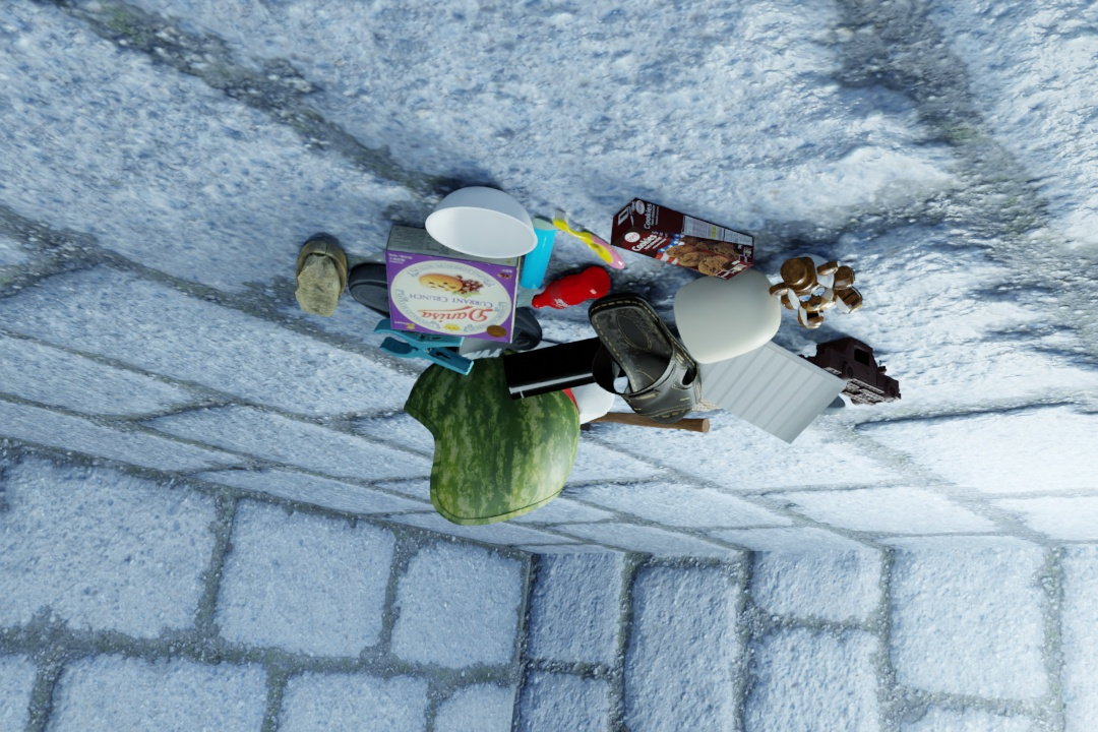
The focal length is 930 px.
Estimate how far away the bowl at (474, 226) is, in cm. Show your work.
Edge pixels: (424, 221), (536, 239)
True size parallel to the image plane ≈ 11.3 cm
Apparent size = √((536 − 424)² + (239 − 221)²) = 113 px
Depth = focal length × true size ÷ apparent size = 930 × 11.3 ÷ 113 = 93.0 cm
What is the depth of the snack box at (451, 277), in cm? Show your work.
Edge pixels: (386, 275), (516, 292)
True size parallel to the image plane ≈ 15.1 cm
Apparent size = √((516 − 386)² + (292 − 275)²) = 131 px
Depth = focal length × true size ÷ apparent size = 930 × 15.1 ÷ 131 = 107.2 cm
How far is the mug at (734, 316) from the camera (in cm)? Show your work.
Edge pixels: (680, 336), (780, 303)
True size parallel to the image plane ≈ 12.0 cm
Apparent size = √((780 − 680)² + (336 − 303)²) = 105 px
Depth = focal length × true size ÷ apparent size = 930 × 12.0 ÷ 105 = 106.3 cm
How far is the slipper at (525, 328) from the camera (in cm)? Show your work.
Edge pixels: (347, 279), (541, 338)
True size parallel to the image plane ≈ 26.0 cm
Apparent size = √((541 − 347)² + (338 − 279)²) = 203 px
Depth = focal length × true size ÷ apparent size = 930 × 26.0 ÷ 203 = 119.1 cm
